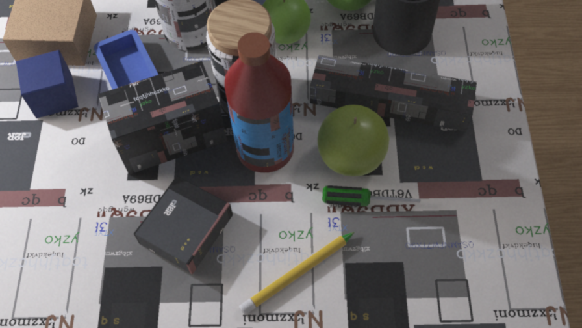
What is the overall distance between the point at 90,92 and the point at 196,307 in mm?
312

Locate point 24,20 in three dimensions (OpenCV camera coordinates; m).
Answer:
(-0.327, -0.176, 0.853)

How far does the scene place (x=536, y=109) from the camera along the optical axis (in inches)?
75.84

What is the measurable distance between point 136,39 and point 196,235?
0.282 metres

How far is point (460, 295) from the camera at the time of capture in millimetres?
724

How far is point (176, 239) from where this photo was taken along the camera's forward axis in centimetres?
73.0

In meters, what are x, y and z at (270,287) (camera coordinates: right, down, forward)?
(-0.021, 0.128, 0.721)

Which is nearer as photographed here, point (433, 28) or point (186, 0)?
point (186, 0)

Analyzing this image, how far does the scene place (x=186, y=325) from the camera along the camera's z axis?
0.716 metres

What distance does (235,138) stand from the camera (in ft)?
2.523

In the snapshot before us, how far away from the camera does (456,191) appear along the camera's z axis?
0.781 m

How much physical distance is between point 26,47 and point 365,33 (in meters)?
0.423

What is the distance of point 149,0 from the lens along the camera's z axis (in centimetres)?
92.8

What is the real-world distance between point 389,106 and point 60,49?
40.7 cm

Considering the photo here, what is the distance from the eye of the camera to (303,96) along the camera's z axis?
2.783ft

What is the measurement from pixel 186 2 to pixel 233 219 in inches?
10.11

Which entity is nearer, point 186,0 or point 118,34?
point 186,0

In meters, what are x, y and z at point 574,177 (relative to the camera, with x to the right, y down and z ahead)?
(0.743, 0.037, 1.822)

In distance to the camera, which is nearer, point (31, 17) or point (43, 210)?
point (43, 210)

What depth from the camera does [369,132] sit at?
2.425 ft

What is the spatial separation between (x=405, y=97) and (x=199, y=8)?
26.4 cm
